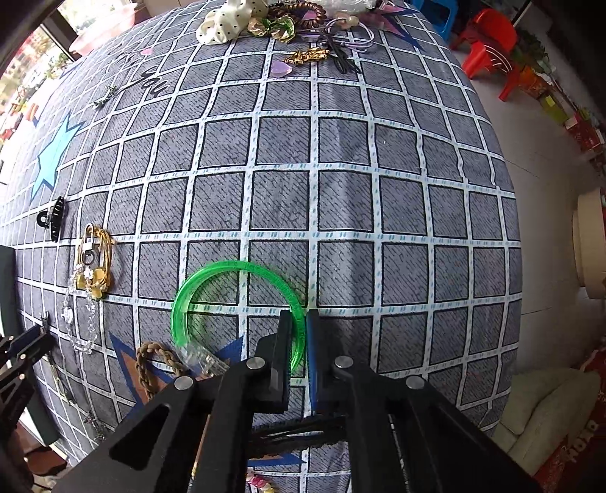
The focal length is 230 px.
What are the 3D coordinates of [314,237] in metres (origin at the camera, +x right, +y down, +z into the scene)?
(0.010, -0.012, 0.134)

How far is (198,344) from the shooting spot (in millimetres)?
128

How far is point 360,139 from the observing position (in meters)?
0.14

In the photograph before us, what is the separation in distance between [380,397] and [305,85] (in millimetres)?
196

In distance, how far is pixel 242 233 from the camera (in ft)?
0.44

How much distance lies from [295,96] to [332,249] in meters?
0.12

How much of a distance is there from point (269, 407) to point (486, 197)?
20.3cm

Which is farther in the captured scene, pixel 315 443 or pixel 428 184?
pixel 428 184

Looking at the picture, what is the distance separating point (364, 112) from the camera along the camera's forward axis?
142 mm

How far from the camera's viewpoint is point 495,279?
131mm

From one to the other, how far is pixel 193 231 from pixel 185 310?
49 millimetres

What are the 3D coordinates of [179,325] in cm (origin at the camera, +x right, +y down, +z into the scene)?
(-7.2, 4.1, 12.7)

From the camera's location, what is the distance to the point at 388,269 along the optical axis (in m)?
0.13

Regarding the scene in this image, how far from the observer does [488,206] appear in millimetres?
137

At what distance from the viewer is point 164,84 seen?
14.6cm
